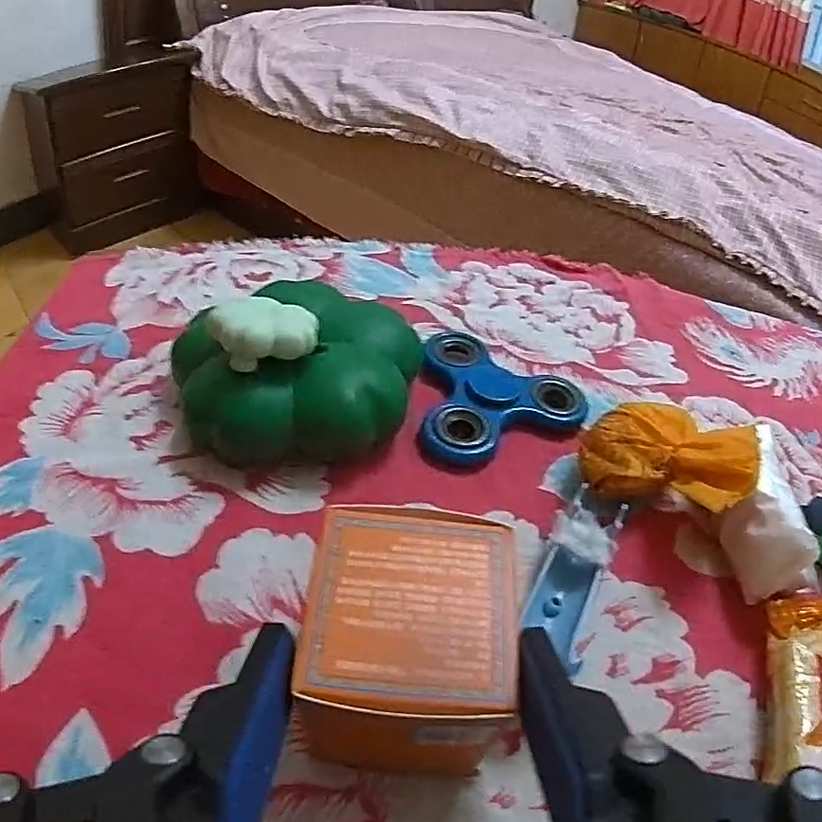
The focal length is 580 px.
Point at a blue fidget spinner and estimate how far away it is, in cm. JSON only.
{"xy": [491, 408], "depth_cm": 21.8}
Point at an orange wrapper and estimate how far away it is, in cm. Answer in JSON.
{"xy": [660, 452], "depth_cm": 19.0}
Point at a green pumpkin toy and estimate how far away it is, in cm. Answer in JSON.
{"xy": [292, 393], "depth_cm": 18.6}
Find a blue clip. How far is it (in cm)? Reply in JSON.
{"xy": [558, 582], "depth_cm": 16.6}
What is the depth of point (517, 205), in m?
0.804
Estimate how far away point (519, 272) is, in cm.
30.6
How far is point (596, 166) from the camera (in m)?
0.740
